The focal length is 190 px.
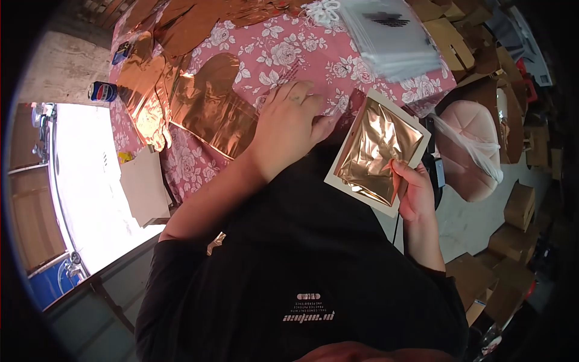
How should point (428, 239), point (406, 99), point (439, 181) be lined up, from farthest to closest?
1. point (439, 181)
2. point (406, 99)
3. point (428, 239)

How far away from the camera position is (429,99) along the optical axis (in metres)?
0.419

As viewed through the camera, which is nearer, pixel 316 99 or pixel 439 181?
pixel 316 99

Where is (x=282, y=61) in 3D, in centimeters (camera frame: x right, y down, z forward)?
(-2.0, -23.2, 33.1)

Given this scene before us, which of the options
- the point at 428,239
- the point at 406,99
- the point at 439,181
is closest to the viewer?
the point at 428,239

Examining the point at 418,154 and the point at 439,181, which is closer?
the point at 418,154

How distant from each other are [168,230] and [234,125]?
0.817 feet

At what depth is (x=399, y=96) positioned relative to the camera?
0.322 m

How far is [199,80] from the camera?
345 mm

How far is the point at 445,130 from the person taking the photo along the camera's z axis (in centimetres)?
55.5

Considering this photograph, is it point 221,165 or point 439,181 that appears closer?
point 221,165

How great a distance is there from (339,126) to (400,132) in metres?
0.117

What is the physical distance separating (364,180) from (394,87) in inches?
8.58

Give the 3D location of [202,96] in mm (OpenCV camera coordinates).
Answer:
(-199, -173, 350)

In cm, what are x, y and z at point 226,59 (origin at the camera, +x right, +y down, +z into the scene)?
(-14.8, -25.7, 33.5)

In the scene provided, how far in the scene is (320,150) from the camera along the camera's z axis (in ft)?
1.089

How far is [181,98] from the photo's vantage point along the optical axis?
1.142 feet

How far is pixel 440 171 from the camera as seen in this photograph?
0.607 metres

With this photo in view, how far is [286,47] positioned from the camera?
12.82 inches

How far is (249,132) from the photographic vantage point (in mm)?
354

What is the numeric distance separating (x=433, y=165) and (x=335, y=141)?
2.016 ft

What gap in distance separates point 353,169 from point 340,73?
0.195 meters

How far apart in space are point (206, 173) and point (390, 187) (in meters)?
0.375
